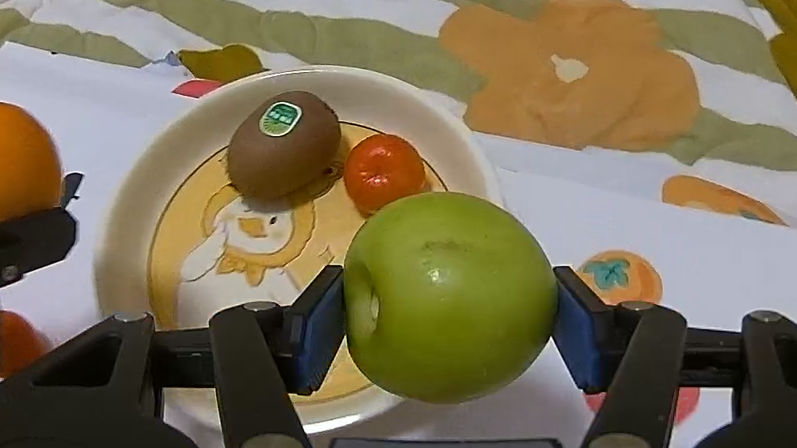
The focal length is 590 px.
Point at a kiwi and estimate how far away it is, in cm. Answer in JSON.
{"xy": [286, 142], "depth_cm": 27.8}
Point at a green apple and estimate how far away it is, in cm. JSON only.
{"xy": [449, 289], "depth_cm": 11.1}
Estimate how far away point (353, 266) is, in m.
0.12
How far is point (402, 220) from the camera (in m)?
0.12
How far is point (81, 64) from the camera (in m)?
0.39
